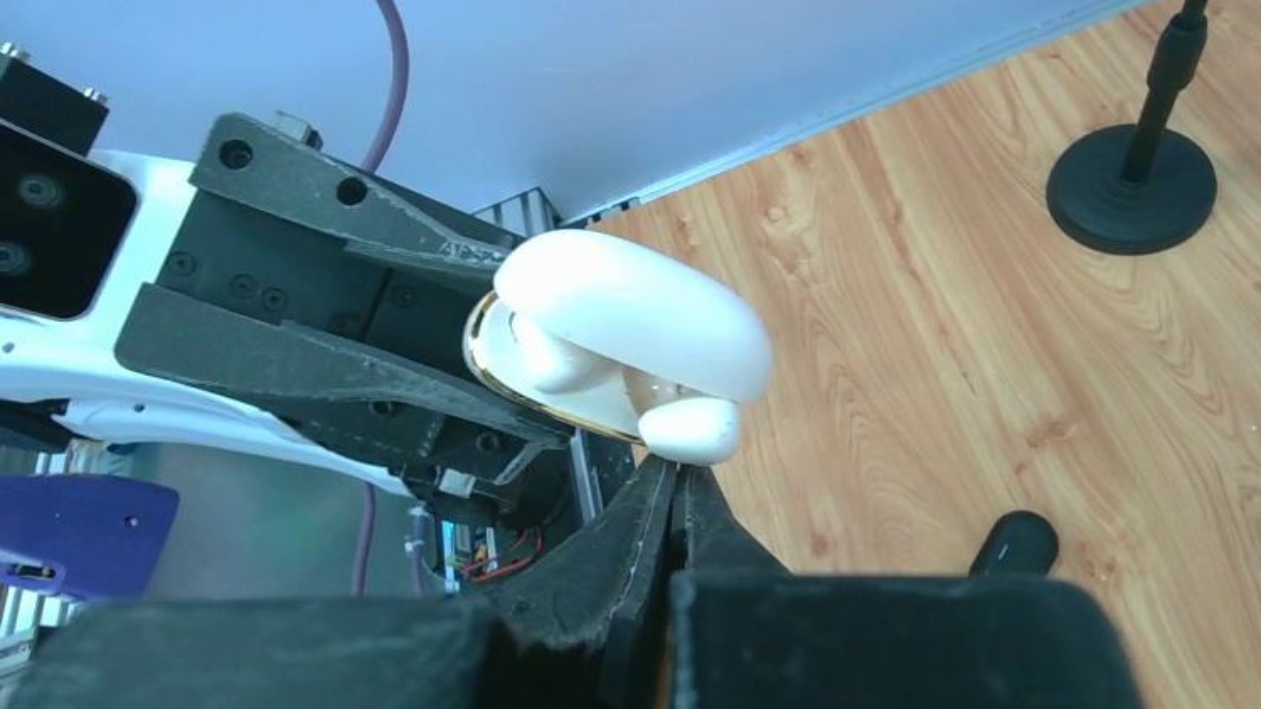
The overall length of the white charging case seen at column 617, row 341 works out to 0.050 m.
